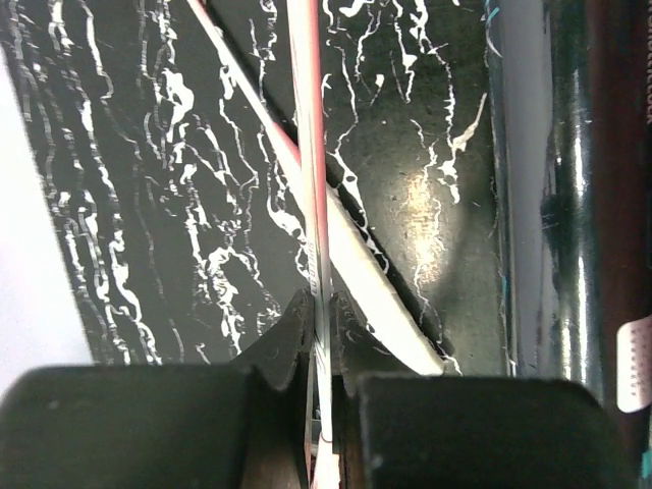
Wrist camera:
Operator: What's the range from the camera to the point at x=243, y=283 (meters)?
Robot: I'd say 0.343 m.
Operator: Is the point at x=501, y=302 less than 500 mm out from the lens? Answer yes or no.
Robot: yes
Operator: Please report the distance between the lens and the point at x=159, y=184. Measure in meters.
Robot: Close to 0.361 m.
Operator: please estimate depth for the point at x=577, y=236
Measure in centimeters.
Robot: 16.8 cm or so.
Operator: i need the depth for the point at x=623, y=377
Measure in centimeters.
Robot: 17.4 cm, roughly.
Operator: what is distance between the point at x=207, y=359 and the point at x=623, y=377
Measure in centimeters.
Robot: ~33.2 cm
